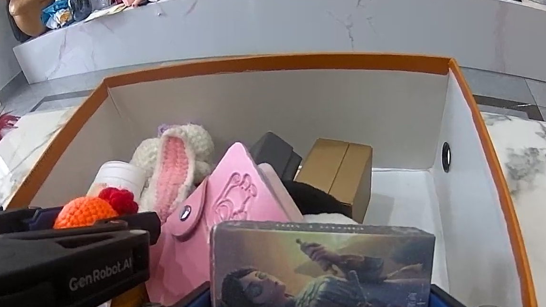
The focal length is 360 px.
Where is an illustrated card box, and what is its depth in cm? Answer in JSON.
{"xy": [299, 294], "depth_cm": 11.6}
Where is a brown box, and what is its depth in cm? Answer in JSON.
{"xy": [339, 168], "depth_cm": 23.7}
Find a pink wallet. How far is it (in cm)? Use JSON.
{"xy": [236, 191], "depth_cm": 17.1}
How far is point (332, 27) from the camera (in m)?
1.19
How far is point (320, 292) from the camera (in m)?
0.12
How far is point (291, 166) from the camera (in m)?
0.25
